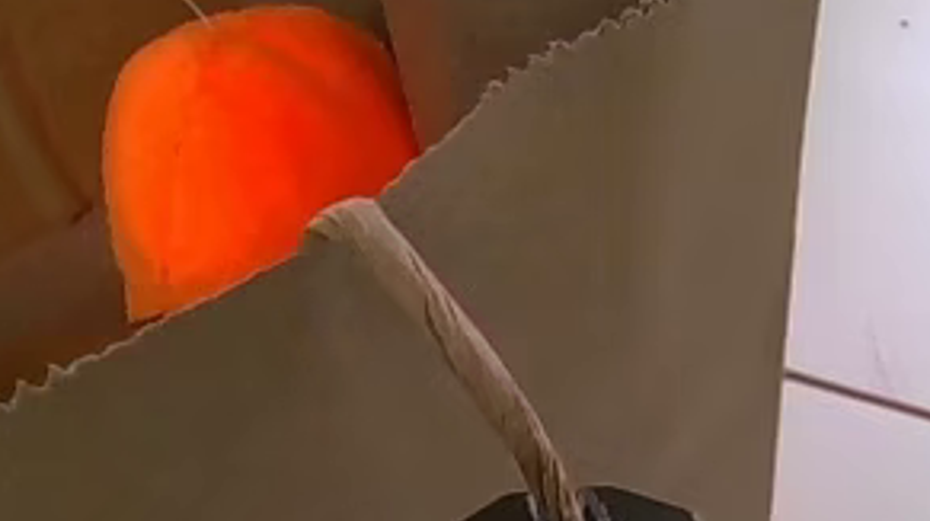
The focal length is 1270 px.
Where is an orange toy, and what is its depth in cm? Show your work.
Pixel: (254, 135)
Edge pixels: (104, 196), (392, 63)
Apparent size = sqrt((392 - 104)^2 + (196 - 63)^2) = 317 px
Real size: about 5.0 cm
Depth = focal length * real size / apparent size = 1270 * 5.0 / 317 = 20.0 cm
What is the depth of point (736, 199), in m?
0.133
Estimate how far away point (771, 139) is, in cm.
13.1
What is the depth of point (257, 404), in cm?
9.9
